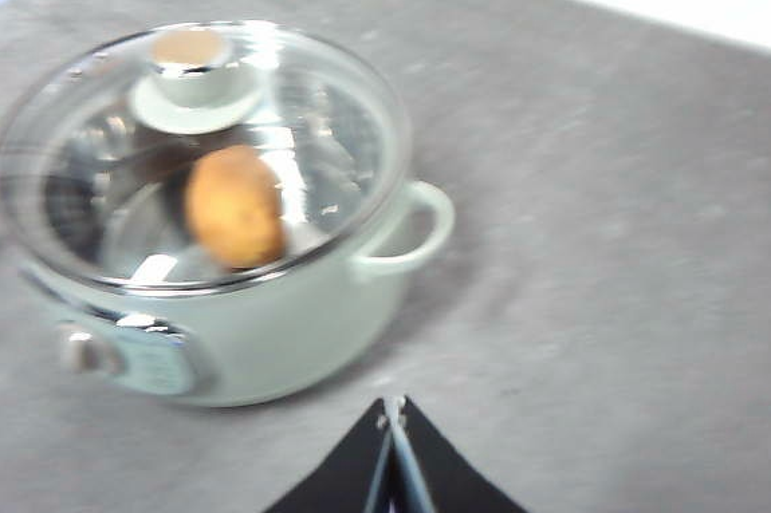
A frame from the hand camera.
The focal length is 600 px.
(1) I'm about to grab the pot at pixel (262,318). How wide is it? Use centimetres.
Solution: To fit around the pot at pixel (262,318), the fingers should spread 23.0 centimetres.
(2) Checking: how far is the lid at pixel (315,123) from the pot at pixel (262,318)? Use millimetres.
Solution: Between the lid at pixel (315,123) and the pot at pixel (262,318), the distance is 183 millimetres.
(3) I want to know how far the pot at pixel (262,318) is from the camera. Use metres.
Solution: Measured from the camera, the pot at pixel (262,318) is 0.321 metres away.
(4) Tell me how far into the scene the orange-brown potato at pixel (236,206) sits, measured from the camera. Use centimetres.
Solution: From the viewpoint of this photo, the orange-brown potato at pixel (236,206) is 38.4 centimetres away.
